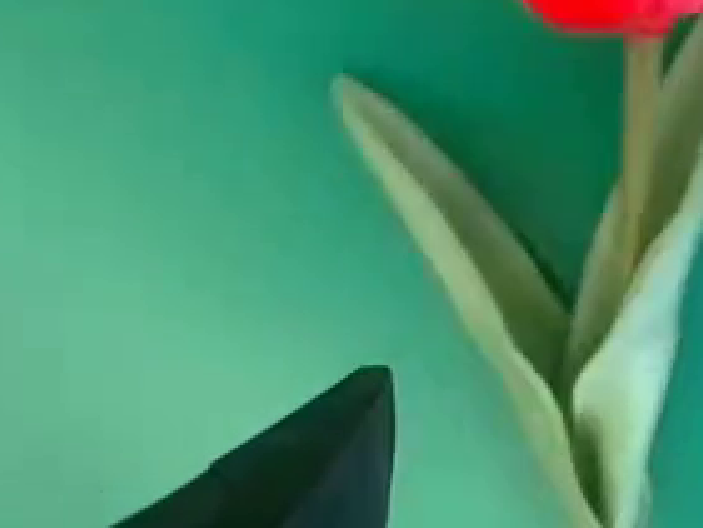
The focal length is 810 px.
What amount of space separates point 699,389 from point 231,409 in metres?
0.085

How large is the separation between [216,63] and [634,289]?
0.233 feet

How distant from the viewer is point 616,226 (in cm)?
11.5

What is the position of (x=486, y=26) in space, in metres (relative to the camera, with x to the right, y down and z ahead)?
(0.020, -0.034, 0.115)

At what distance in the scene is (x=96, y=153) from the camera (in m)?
0.141

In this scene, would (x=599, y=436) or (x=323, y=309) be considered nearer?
(x=599, y=436)

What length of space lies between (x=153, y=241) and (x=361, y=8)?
0.054 meters

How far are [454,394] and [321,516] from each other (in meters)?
0.077

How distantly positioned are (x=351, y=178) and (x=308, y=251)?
1.5 cm

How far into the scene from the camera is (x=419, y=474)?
154 millimetres

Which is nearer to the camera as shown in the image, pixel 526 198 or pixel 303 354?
pixel 526 198

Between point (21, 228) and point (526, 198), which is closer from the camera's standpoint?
point (526, 198)

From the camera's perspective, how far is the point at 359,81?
4.86 inches

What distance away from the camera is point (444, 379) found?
143mm

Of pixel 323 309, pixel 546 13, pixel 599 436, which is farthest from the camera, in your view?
pixel 323 309

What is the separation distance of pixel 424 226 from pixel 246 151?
0.032 m

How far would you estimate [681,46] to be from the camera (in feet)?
0.347

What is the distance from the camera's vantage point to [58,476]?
17.5cm

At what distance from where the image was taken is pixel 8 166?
0.146m

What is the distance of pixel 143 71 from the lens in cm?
13.3

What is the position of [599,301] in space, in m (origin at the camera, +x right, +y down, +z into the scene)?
(0.037, 0.006, 0.118)

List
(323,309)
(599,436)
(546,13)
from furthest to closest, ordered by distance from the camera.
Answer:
(323,309), (599,436), (546,13)

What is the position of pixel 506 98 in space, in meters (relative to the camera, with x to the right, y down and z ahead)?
(0.023, -0.025, 0.119)
